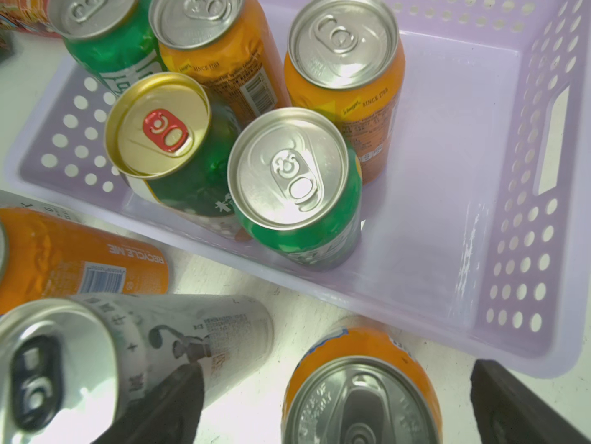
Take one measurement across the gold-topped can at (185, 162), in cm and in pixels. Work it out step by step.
Actual size ≈ 6.0 cm
Endpoints: (165, 206), (218, 95)
Apparent size = √((218 - 165)² + (206 - 95)²) = 123 px
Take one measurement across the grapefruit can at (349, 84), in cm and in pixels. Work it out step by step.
Actual size ≈ 5.9 cm
Endpoints: (284, 71), (398, 94)
Apparent size = √((398 - 284)² + (94 - 71)²) = 116 px
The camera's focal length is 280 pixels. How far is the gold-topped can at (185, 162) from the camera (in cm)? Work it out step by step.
Distance = focal length · actual size / apparent size = 280 · 6.0 / 123 = 13.7 cm
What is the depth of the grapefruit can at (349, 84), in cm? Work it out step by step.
Distance = focal length · actual size / apparent size = 280 · 5.9 / 116 = 14.2 cm
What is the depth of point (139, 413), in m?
0.07
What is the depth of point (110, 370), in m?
0.08
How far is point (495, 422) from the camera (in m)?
0.08
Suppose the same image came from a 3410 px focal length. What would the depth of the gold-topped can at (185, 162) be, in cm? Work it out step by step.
Distance = focal length · actual size / apparent size = 3410 · 6.0 / 123 = 166.3 cm
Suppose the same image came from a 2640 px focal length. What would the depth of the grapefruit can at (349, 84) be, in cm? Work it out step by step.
Distance = focal length · actual size / apparent size = 2640 · 5.9 / 116 = 134.3 cm
